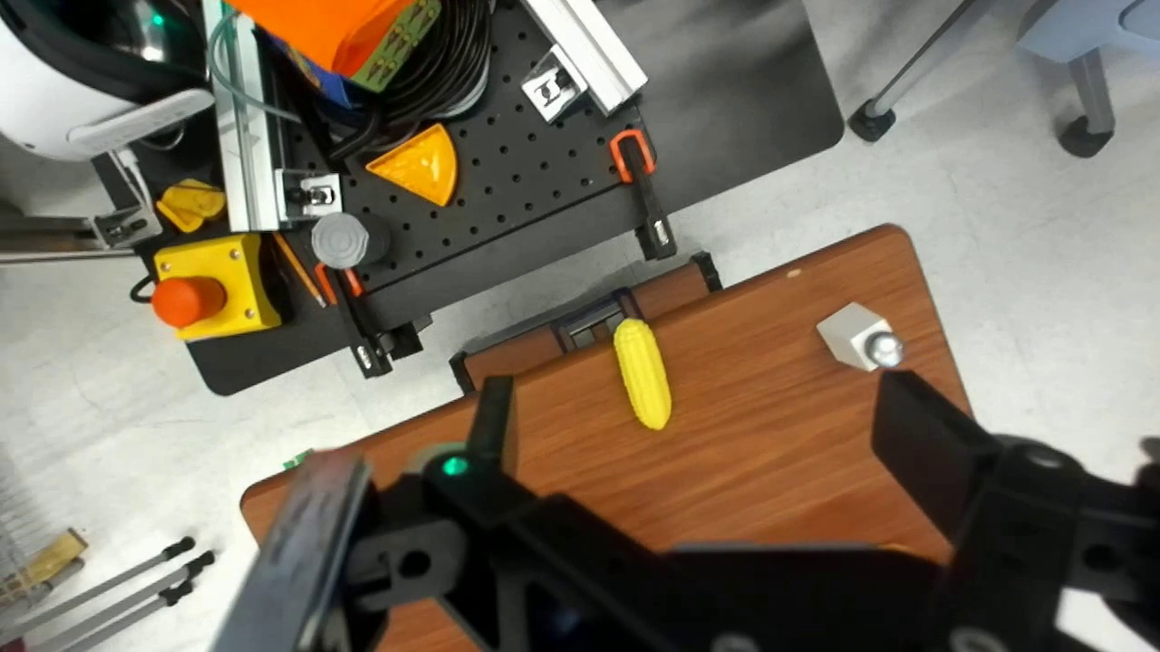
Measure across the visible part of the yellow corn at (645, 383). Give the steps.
Real size ~ 9.1 cm
Edges: (629, 319), (658, 430)
Size in pixels = sqrt((658 - 629)**2 + (430 - 319)**2) = 115 px
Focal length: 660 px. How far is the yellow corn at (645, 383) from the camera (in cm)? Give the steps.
Distance from the camera = focal length * real size / size in pixels = 660 * 9.1 / 115 = 52.2 cm
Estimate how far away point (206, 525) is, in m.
1.35
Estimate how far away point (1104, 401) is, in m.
1.27
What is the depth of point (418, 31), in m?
0.46
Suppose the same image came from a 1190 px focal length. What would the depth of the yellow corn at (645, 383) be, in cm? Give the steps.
Distance from the camera = focal length * real size / size in pixels = 1190 * 9.1 / 115 = 94.2 cm
